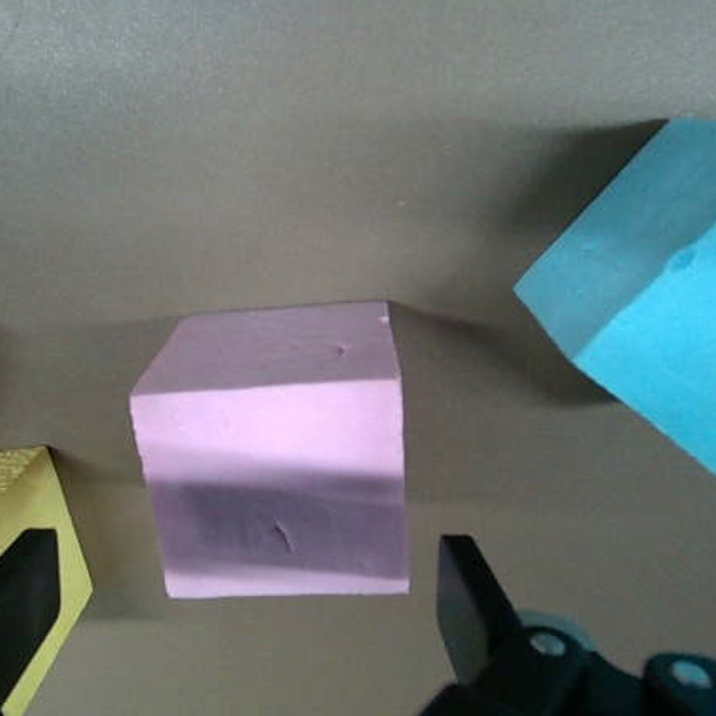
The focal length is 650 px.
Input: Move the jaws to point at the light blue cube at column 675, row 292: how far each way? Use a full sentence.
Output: In the plane normal to the approach direction, the tool must move to align with the light blue cube at column 675, row 292 by 0.089 m to the right and 0.071 m up.
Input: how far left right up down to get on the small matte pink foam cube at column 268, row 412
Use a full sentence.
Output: Depth aside, aligning with the small matte pink foam cube at column 268, row 412 needs a move of 0.005 m to the right and 0.043 m up.
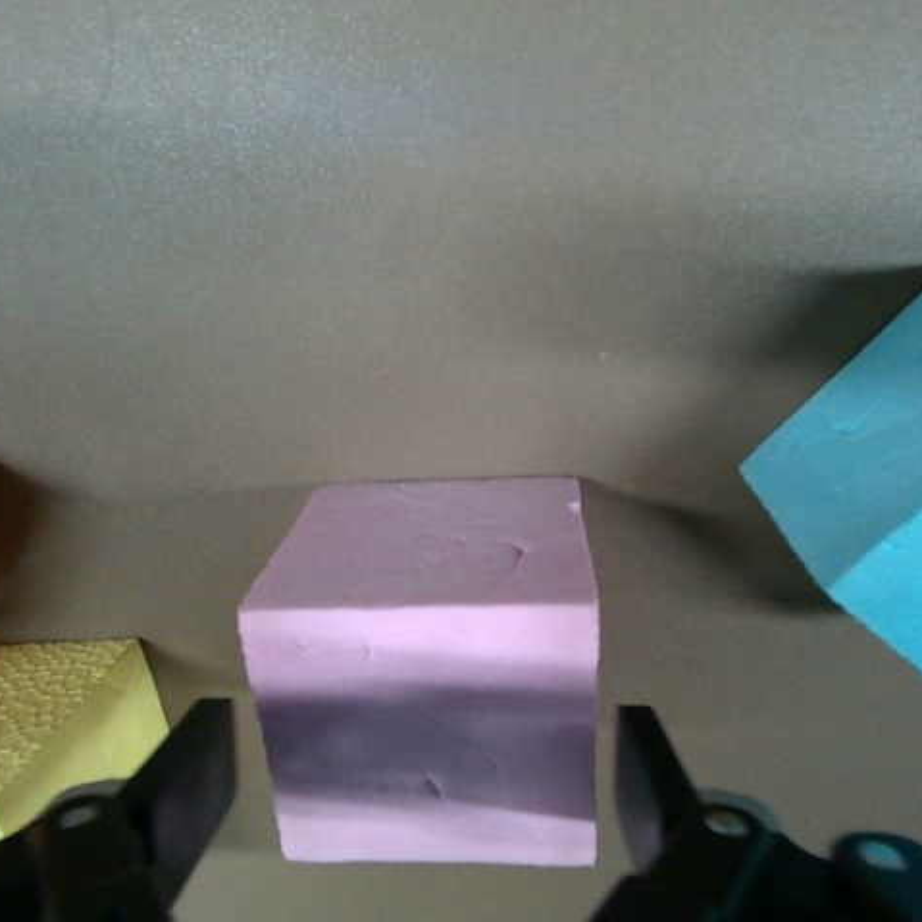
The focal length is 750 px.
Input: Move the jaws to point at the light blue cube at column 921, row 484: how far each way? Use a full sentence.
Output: In the plane normal to the approach direction, the tool must move to align with the light blue cube at column 921, row 484 by 0.082 m to the right and 0.063 m up.
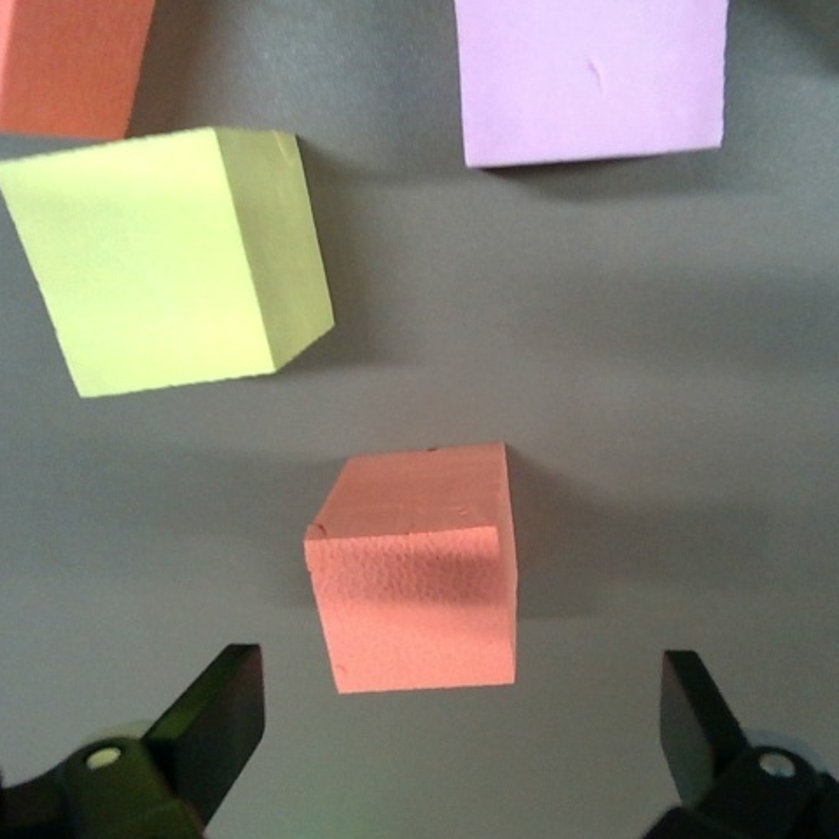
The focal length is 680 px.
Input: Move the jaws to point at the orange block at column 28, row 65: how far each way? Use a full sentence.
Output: In the plane normal to the approach direction, the tool must move to align with the orange block at column 28, row 65 by 0.110 m to the left and 0.153 m up.
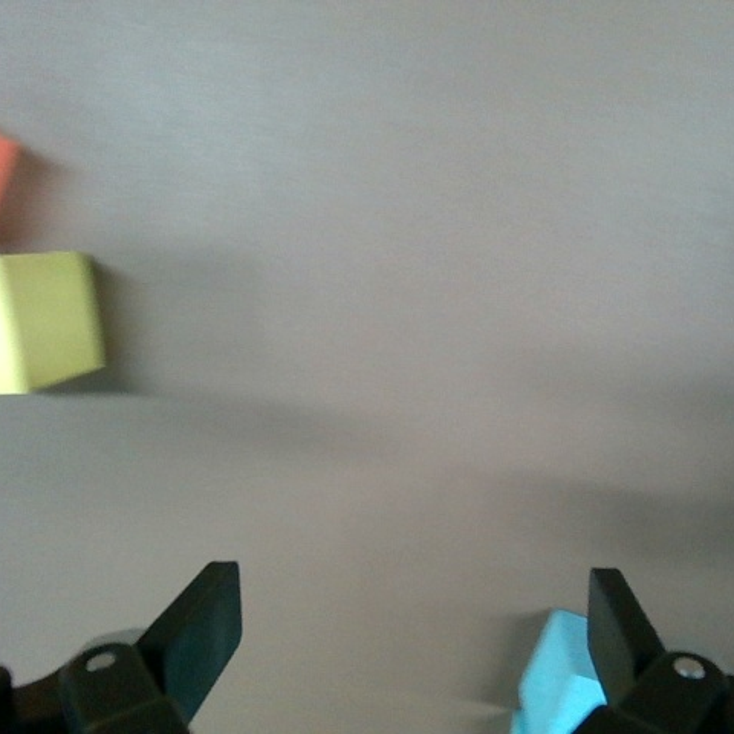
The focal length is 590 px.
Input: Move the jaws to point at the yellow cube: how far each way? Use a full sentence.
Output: In the plane normal to the approach direction, the tool must move to align with the yellow cube by 0.198 m to the left and 0.084 m up.
